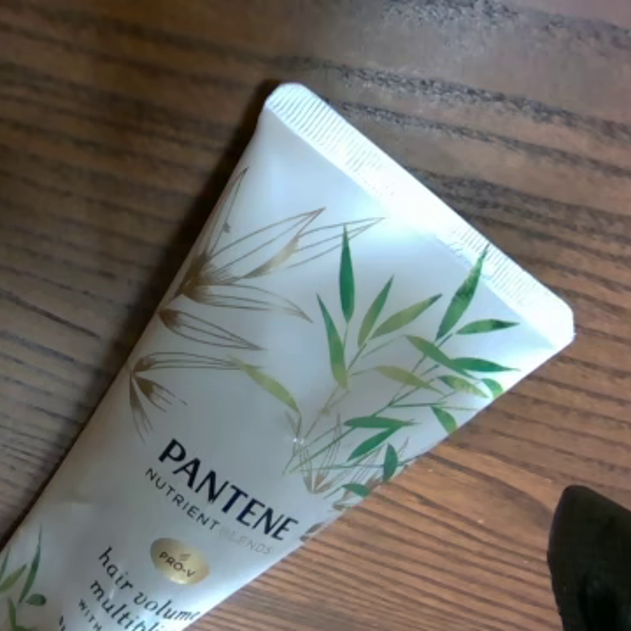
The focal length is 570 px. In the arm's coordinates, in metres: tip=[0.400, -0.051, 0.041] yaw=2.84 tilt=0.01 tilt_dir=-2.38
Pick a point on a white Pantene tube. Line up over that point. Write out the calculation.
White Pantene tube: at (351, 323)
Spot straight below the gripper: (236, 461)
Gap right in the image ≈ 0.022 m
Gap up in the image ≈ 0.024 m
Image right, in the arm's axes = (cos(yaw), sin(yaw)) = (cos(2.84), sin(2.84)) = (-0.955, 0.297)
Image up, in the arm's axes = (-sin(yaw), cos(yaw)) = (-0.297, -0.955)
Move = gap right · image right + gap up · image up = 0.022 · (-0.955, 0.297) + 0.024 · (-0.297, -0.955) = (-0.028, -0.016) m
Goal = tip + move = (0.400, -0.051) + (-0.028, -0.016) = (0.372, -0.067) m
Distance to move = √((-0.028)² + (-0.016)²) = 0.032 m
Already lined up (within 0.02 m)? 0.032 ≥ 0.02, so no
